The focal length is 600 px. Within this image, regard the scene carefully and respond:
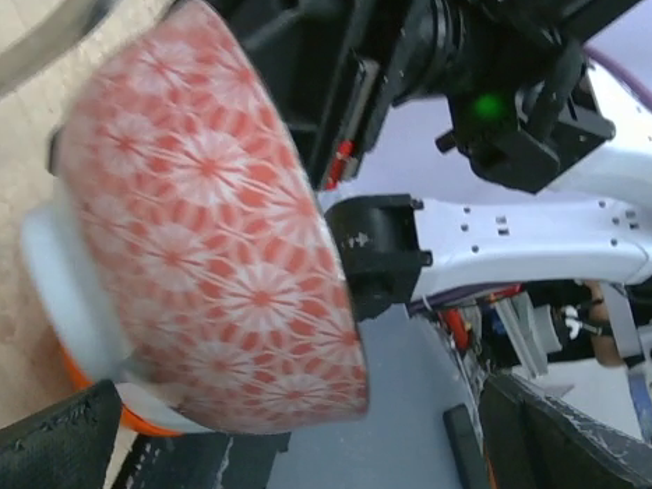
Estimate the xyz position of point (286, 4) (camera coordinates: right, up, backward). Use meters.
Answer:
(-0.012, 0.073, -0.189)

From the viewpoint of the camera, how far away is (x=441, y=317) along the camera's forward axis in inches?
38.56

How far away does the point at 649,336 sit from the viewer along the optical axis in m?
0.790

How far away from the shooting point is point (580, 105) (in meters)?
0.326

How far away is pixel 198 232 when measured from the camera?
0.143m

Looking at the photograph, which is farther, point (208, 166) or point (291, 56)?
point (291, 56)

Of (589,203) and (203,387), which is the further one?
(589,203)

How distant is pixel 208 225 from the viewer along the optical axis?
142 millimetres

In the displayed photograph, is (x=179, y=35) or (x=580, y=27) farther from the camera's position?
(x=580, y=27)

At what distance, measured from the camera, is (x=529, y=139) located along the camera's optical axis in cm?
30.1

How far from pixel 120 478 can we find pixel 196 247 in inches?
10.07

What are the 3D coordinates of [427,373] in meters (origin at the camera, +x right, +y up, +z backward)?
(0.145, -0.184, -0.837)

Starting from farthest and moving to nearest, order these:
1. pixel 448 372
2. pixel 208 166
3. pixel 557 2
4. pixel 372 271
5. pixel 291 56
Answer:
pixel 448 372, pixel 372 271, pixel 557 2, pixel 291 56, pixel 208 166

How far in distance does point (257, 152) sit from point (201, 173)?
0.046ft

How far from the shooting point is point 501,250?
0.447 m

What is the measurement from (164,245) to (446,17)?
6.81 inches

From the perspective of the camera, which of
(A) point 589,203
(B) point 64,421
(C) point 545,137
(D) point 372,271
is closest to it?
(B) point 64,421

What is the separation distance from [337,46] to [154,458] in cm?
27.9

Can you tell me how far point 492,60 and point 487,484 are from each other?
0.708m

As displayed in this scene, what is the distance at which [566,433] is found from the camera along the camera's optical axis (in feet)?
0.339

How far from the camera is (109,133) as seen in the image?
0.150m

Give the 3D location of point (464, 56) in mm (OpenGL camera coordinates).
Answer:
(63, 85, -278)

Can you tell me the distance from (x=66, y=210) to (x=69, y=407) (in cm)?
5.8
